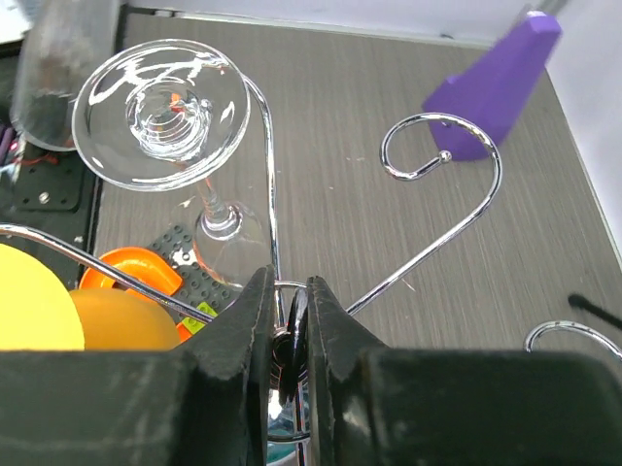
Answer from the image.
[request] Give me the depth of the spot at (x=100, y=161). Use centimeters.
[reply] 15.1
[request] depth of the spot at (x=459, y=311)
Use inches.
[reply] 21.0
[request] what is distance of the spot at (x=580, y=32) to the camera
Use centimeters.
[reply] 70.8
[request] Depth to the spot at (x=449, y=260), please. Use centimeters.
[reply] 55.9
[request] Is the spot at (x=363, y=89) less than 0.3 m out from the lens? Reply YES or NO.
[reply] NO.
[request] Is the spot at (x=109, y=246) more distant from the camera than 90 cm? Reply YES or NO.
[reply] NO.
